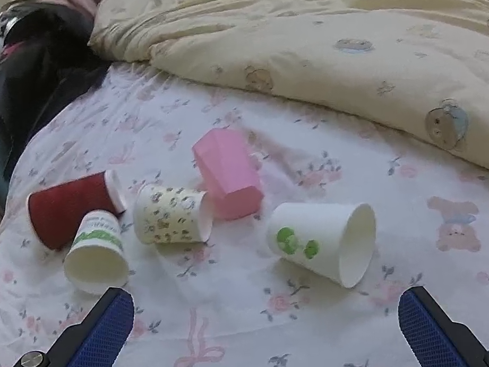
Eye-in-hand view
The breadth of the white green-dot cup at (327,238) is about 2.3 inches.
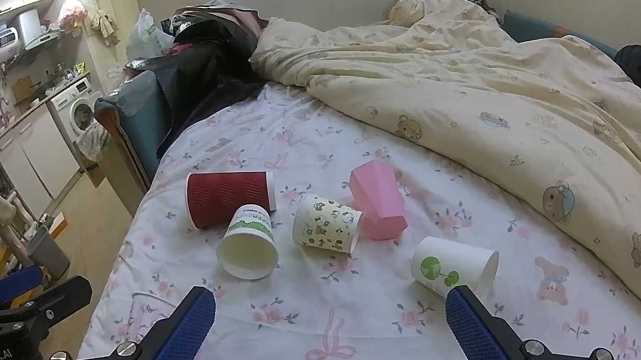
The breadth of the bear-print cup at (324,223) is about 3.0 inches.
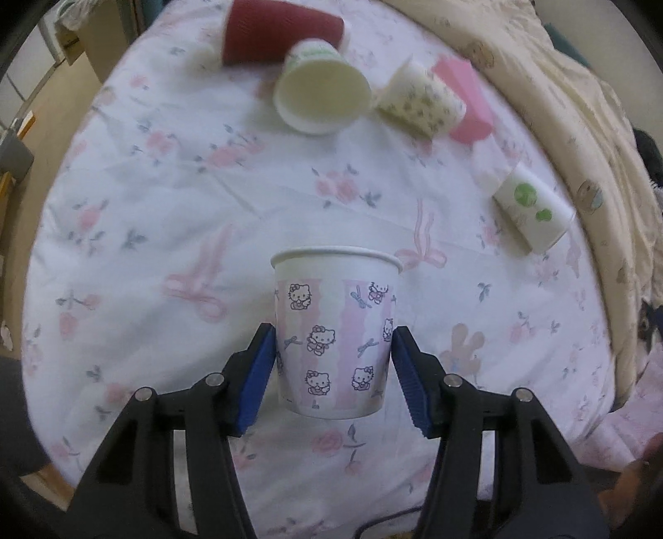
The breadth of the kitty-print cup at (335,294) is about 1.9 inches.
